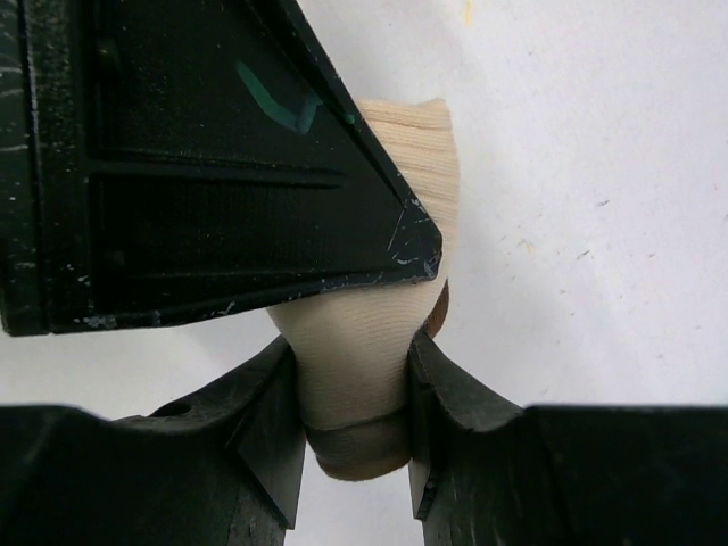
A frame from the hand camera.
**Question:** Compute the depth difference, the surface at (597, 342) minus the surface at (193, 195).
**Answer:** About 255 millimetres further away.

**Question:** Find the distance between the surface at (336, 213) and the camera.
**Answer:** The surface at (336, 213) sits about 96 millimetres away.

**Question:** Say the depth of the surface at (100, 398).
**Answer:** It's roughly 237 millimetres from the lens.

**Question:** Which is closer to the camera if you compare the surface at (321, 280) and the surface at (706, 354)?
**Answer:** The nearer one is the surface at (321, 280).

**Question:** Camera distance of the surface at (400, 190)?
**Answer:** Around 104 millimetres.

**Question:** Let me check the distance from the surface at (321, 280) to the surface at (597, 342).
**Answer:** Estimated: 295 millimetres.

